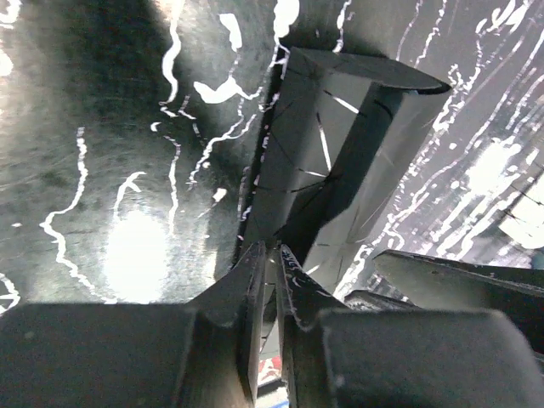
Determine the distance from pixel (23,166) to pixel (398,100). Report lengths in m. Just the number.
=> 0.128
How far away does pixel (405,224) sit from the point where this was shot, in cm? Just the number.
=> 25.3
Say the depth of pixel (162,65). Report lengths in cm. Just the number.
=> 10.4
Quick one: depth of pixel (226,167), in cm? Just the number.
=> 14.2
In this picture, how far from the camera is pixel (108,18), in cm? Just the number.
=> 9.0
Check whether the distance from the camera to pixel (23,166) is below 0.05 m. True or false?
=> false
